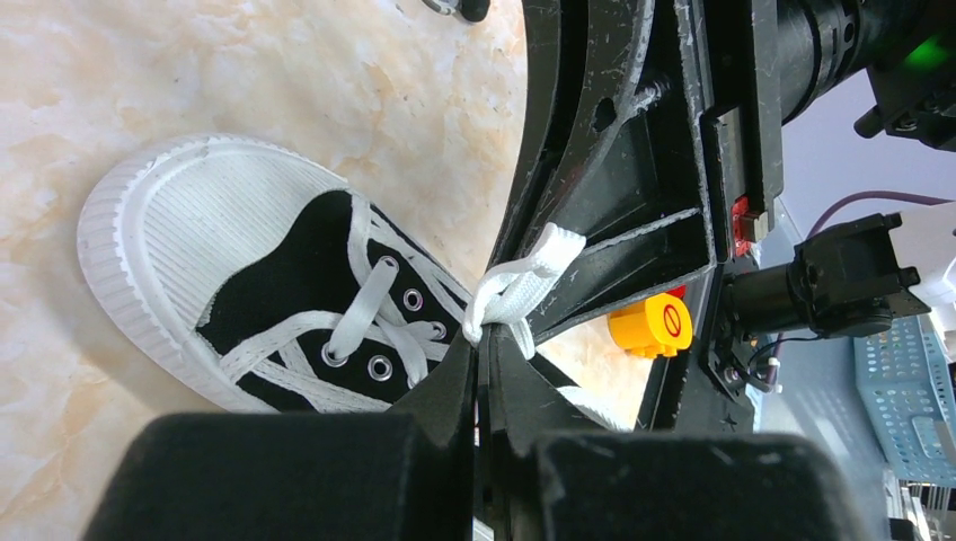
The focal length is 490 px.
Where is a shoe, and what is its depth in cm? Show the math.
Location: (260, 281)
Edge pixels: (179, 379), (344, 182)
Apparent size = sqrt((344 - 179)**2 + (379 - 182)**2) = 257 px
Physical size ~ 8.8 cm
Distance from the camera = focal length * physical size / apparent size = 490 * 8.8 / 257 = 16.8 cm
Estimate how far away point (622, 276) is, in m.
0.164
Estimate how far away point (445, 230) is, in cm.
26.8
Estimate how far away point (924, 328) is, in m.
0.718
